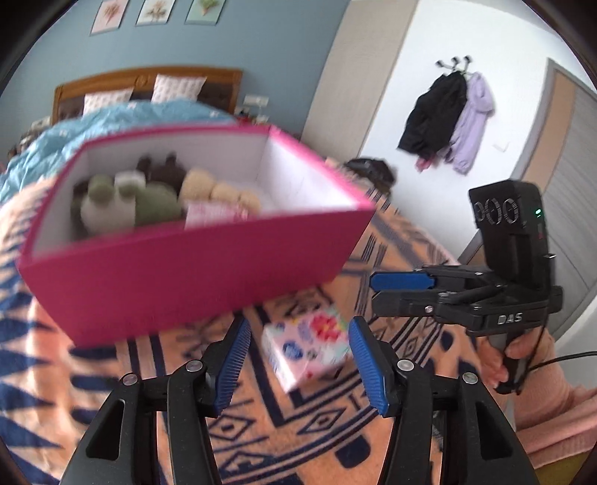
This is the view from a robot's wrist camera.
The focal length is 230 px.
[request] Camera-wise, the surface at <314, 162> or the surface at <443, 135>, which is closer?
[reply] surface at <314, 162>
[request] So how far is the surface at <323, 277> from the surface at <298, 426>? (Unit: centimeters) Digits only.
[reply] 15.8
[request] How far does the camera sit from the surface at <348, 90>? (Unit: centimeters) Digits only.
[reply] 164.0
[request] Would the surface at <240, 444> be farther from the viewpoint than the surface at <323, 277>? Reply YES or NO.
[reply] NO.
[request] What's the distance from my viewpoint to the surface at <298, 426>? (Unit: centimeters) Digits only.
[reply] 14.6
